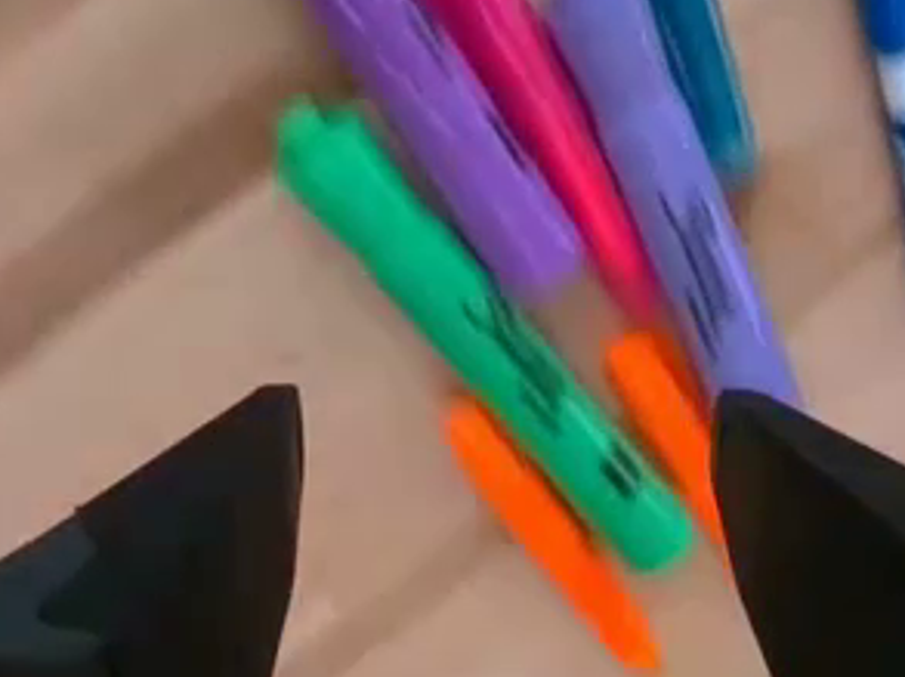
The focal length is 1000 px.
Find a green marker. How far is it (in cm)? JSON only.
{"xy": [335, 165], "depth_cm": 17.5}
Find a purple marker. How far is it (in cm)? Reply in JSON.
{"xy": [421, 72], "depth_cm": 17.1}
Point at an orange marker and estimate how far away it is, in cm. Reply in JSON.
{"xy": [511, 486], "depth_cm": 20.8}
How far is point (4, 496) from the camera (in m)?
0.197
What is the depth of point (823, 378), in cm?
22.4
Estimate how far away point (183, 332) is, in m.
0.193
